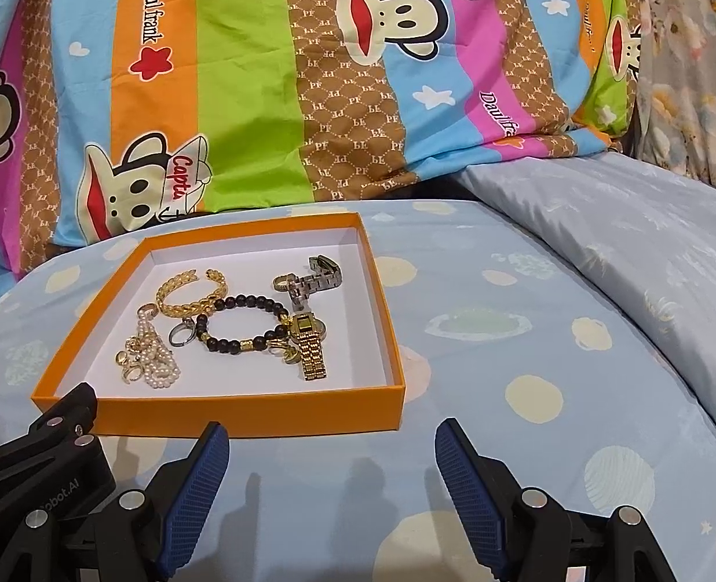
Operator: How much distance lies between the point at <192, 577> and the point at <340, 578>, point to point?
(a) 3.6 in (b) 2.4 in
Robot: (b)
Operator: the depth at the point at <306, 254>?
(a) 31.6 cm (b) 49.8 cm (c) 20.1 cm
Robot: (a)
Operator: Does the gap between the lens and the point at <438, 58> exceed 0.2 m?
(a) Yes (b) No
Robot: (a)
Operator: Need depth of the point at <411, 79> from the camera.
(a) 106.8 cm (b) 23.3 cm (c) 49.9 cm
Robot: (c)
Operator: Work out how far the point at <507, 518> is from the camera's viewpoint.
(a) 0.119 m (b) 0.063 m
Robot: (b)
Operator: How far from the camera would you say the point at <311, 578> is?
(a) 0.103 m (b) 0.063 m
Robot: (a)
